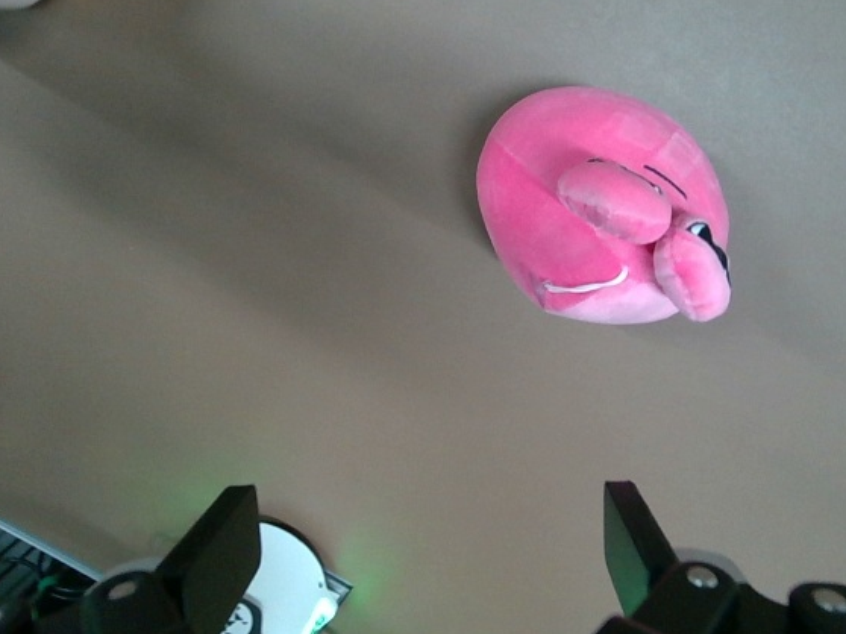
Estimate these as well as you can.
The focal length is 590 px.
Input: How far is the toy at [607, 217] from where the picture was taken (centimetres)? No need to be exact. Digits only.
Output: 30
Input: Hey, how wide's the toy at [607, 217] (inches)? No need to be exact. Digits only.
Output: 6
